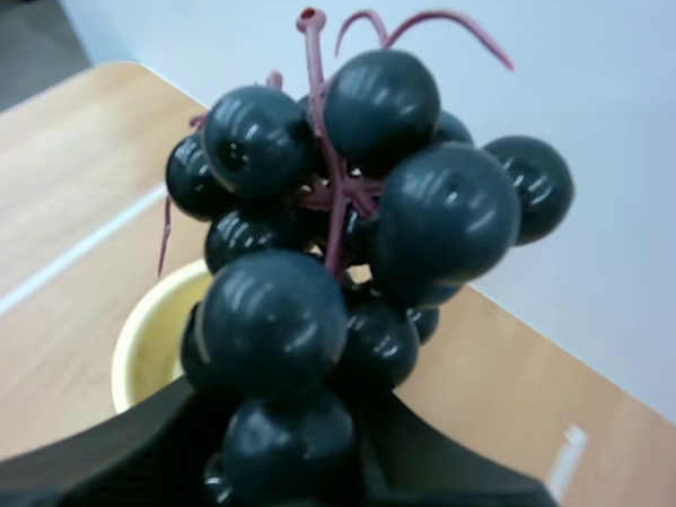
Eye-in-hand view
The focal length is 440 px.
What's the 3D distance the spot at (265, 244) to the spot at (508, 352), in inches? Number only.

14.0

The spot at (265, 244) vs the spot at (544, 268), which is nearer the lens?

spot at (265, 244)

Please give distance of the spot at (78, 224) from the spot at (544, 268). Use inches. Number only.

16.9

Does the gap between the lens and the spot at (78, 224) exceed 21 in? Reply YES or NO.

NO

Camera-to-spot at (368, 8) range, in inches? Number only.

11.5

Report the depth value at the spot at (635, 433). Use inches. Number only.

14.2

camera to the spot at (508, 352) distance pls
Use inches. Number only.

15.4

